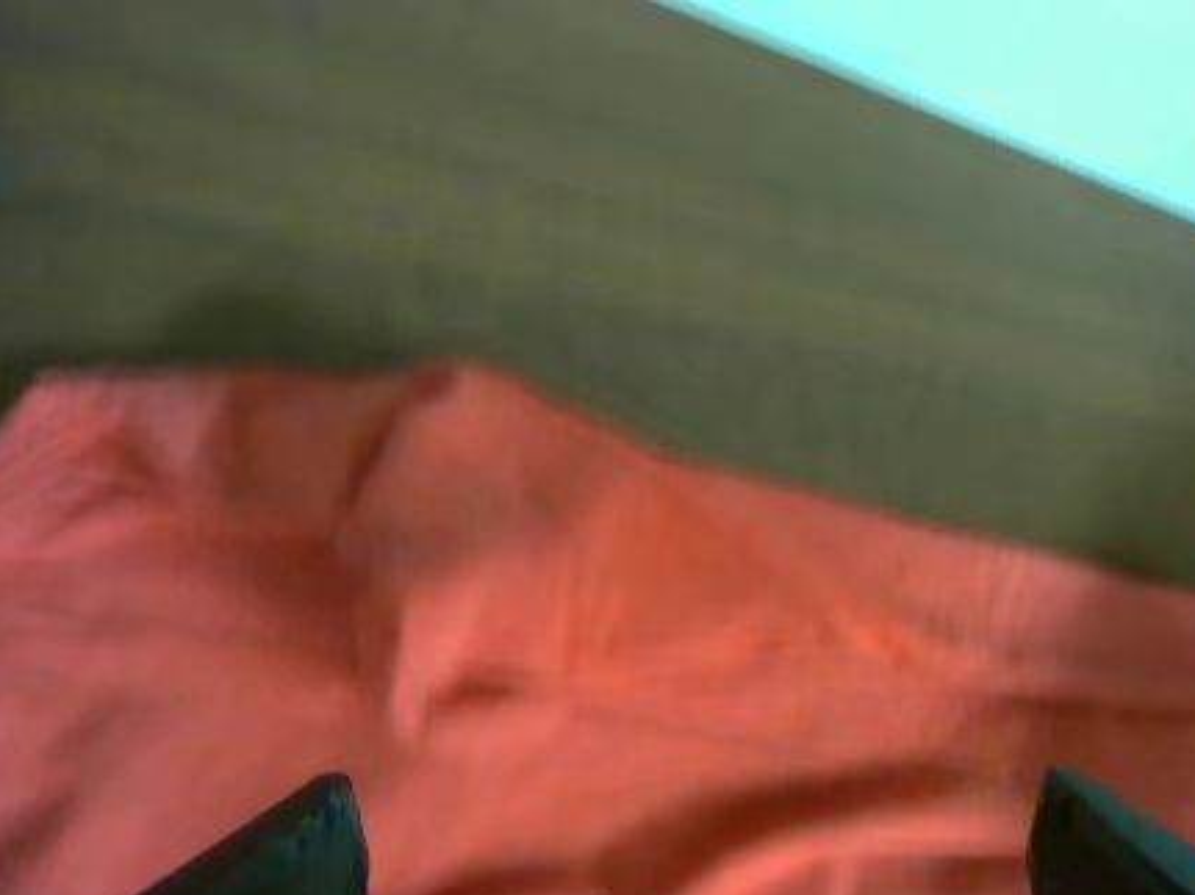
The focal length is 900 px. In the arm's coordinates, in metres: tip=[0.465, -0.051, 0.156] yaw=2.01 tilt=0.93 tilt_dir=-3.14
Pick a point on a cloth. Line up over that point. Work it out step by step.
Cloth: pixel (691, 696)
Where the gripper would land: (373, 824)
Gap right in the picture ≈ 0.094 m
Gap up in the picture ≈ 0.041 m
Picture right, in the arm's axes = (cos(yaw), sin(yaw)) = (cos(2.01), sin(2.01)) = (-0.425, 0.905)
Picture up, in the arm's axes = (-sin(yaw), cos(yaw)) = (-0.905, -0.425)
Move = gap right * picture right + gap up * picture up = 0.094 * (-0.425, 0.905) + 0.041 * (-0.905, -0.425) = (-0.077, 0.068) m
Goal = tip + move = (0.465, -0.051) + (-0.077, 0.068) = (0.388, 0.017) m
Distance to move = sqrt((-0.077)^2 + 0.068^2) = 0.103 m
Lined up before moving (within 0.02 m)? 0.103 >= 0.02, so no
